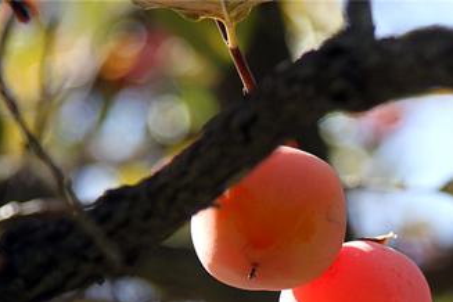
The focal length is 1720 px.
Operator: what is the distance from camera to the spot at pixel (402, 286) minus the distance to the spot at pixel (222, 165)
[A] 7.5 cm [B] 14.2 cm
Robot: [B]
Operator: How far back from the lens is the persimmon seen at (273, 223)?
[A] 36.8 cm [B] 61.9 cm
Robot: [B]
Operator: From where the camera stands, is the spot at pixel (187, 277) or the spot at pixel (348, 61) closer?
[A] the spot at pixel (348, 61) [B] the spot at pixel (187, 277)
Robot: [A]
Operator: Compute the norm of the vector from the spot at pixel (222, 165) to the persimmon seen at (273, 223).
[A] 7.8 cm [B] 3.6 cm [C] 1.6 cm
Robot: [A]
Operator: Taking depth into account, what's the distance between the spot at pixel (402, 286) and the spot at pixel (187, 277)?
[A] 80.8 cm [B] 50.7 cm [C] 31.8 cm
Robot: [B]
